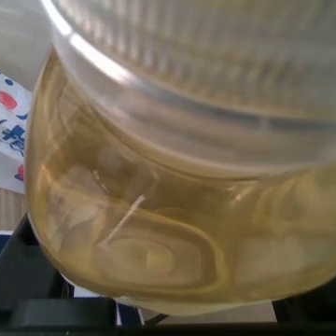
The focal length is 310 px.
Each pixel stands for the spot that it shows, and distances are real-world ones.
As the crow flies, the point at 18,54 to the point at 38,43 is 2.6 cm.
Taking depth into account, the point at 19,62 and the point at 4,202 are 17.1 cm apart.
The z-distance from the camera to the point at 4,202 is 22.8 cm.
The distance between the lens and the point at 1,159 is 22.4 cm.
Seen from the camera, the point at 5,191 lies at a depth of 23.3 cm.
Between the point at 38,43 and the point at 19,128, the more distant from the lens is the point at 38,43.
